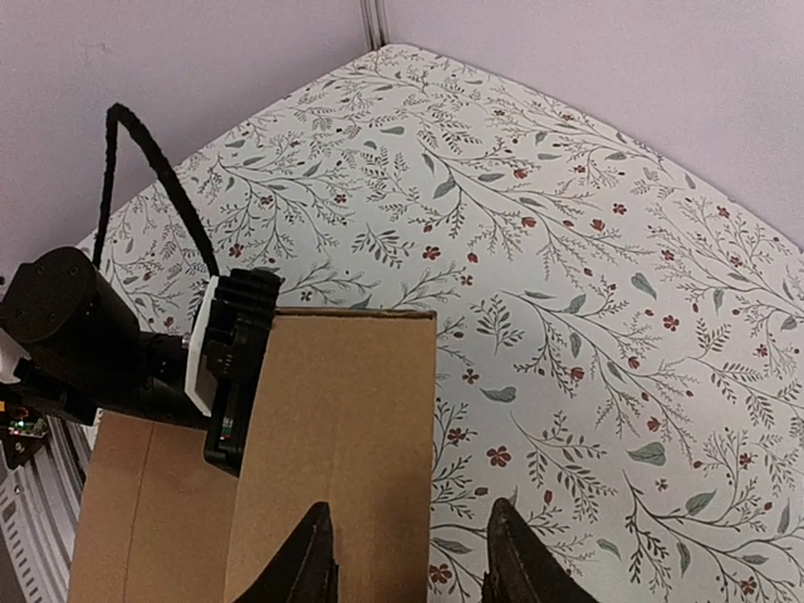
three-part TCP move to the box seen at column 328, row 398 - 2.5 cm to the left / 0.1 cm up / 4.7 cm forward
